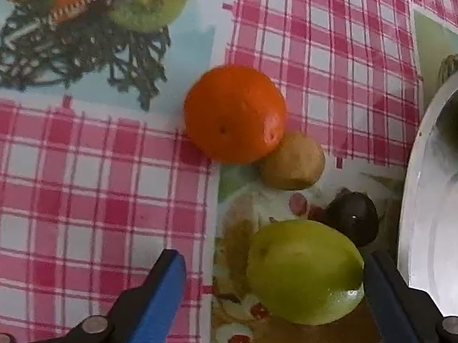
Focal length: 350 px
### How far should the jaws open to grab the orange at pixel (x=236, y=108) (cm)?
3.5 cm.

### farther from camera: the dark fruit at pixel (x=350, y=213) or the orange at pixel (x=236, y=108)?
The dark fruit.

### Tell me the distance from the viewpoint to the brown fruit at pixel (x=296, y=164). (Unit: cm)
12.9 cm.

